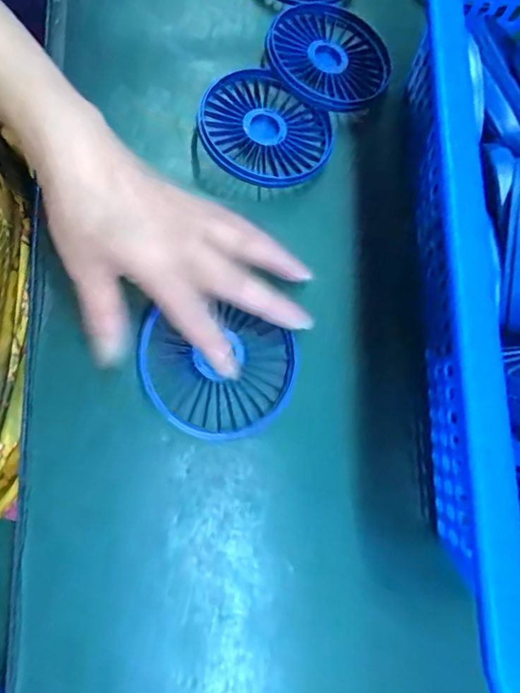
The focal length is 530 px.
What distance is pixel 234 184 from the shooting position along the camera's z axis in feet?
1.086

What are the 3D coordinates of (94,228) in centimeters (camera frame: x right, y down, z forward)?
(-8.3, -6.0, 25.0)

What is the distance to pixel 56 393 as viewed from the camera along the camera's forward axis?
0.311 meters

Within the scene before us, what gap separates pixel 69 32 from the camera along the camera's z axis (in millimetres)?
319

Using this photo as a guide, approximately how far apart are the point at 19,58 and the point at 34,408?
0.659 ft

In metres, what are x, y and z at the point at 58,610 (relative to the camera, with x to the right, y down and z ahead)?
(-0.107, 0.128, 0.300)

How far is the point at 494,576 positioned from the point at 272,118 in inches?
10.07

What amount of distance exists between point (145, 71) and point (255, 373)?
218 mm

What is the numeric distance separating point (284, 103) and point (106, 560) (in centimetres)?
29.8

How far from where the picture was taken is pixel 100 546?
12.14 inches

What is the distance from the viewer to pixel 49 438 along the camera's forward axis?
1.007ft

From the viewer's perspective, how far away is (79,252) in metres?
0.260

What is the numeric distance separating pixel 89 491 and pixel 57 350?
0.078 m

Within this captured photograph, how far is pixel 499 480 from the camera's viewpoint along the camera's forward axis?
0.731ft

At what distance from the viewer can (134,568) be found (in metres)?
0.311

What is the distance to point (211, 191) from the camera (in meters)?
0.320

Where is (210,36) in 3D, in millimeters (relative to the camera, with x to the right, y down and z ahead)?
(-34, -228, 346)
